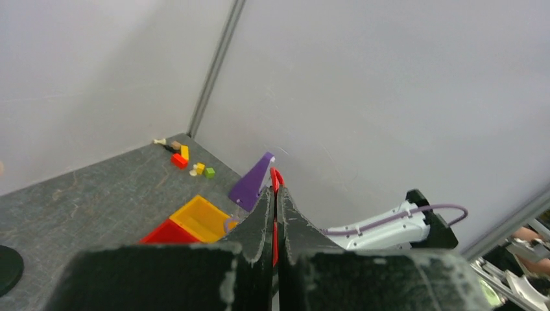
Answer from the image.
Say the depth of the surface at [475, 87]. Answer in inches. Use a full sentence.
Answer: From the lens, the surface at [475, 87] is about 28.1 in away.
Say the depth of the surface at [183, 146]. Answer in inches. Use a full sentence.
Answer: From the lens, the surface at [183, 146] is about 39.6 in away.
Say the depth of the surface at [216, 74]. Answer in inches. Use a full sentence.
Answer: From the lens, the surface at [216, 74] is about 39.7 in away.
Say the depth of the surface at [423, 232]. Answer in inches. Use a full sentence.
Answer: From the lens, the surface at [423, 232] is about 19.5 in away.
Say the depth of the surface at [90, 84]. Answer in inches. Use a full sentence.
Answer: From the lens, the surface at [90, 84] is about 25.3 in away.
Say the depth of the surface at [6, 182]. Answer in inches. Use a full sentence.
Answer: From the lens, the surface at [6, 182] is about 24.1 in away.
